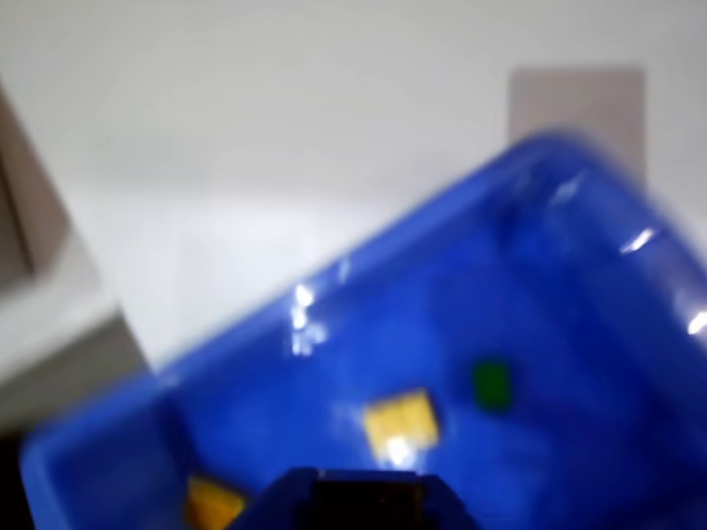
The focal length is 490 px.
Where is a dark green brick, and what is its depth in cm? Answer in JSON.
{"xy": [491, 383], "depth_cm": 18.0}
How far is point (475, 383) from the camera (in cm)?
18.1
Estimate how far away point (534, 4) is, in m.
0.19
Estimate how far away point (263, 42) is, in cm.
21.3
